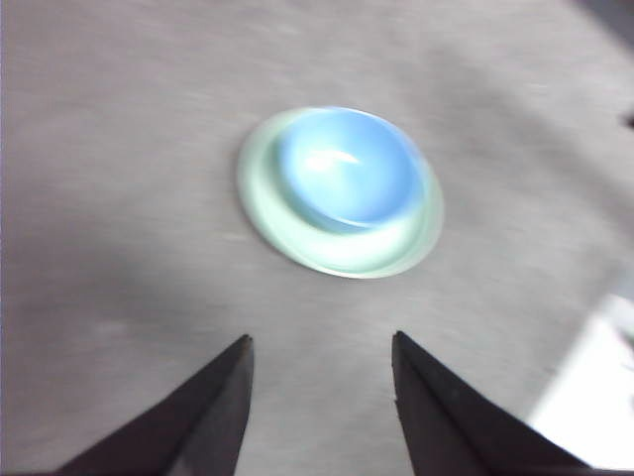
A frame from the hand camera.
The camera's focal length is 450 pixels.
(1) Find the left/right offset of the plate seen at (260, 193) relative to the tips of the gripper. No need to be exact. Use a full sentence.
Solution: With respect to the gripper tips, the lateral displacement of the plate is 6 cm left.
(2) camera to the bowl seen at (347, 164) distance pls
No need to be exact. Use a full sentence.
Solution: From where the picture was taken, the bowl is about 49 cm away.
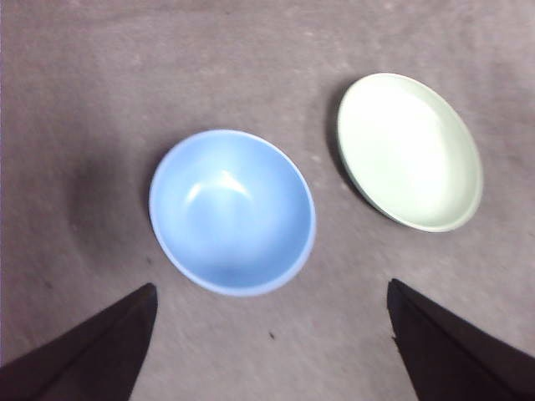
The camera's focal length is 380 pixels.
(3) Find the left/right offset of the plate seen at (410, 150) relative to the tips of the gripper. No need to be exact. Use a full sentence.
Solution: With respect to the gripper tips, the lateral displacement of the plate is 17 cm right.
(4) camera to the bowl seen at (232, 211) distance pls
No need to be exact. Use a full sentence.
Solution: From where the picture was taken, the bowl is about 35 cm away.
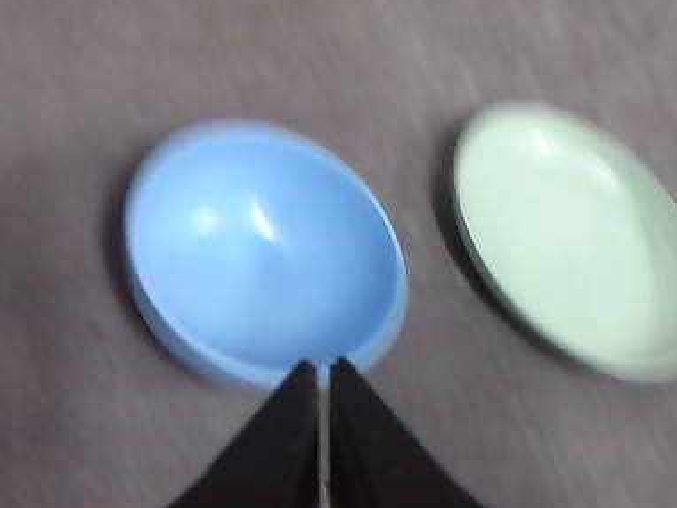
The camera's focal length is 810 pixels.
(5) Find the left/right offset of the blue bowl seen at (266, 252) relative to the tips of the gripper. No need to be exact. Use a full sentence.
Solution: With respect to the gripper tips, the lateral displacement of the blue bowl is 3 cm left.
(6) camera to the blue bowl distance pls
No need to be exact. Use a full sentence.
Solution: From where the picture was taken, the blue bowl is about 42 cm away.
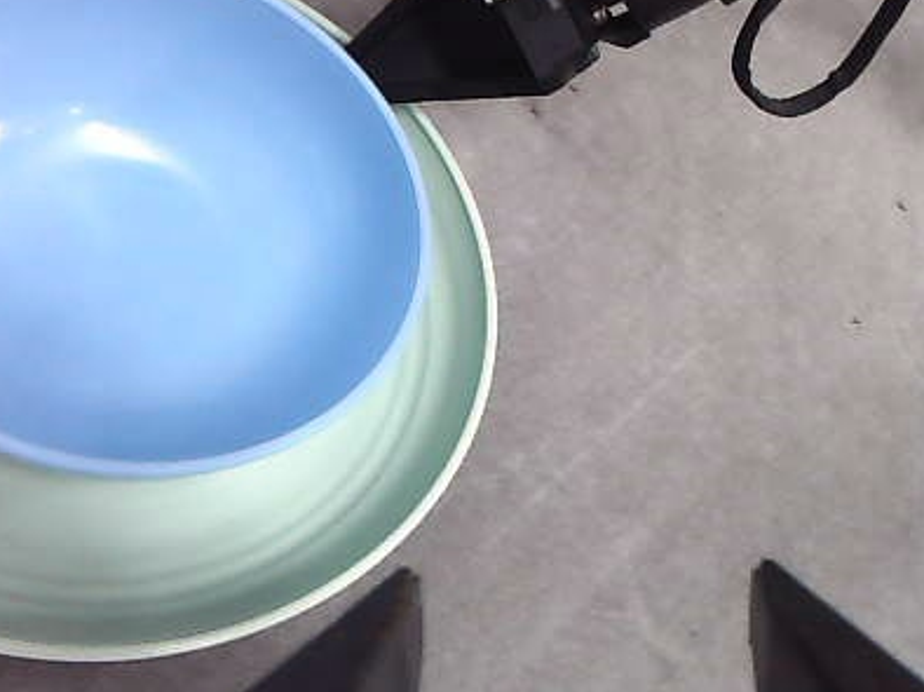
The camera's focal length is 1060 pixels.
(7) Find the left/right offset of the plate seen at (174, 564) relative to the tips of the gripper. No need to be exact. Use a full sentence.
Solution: With respect to the gripper tips, the lateral displacement of the plate is 10 cm left.
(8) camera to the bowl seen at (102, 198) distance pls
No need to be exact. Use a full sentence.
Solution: From where the picture was taken, the bowl is about 29 cm away.
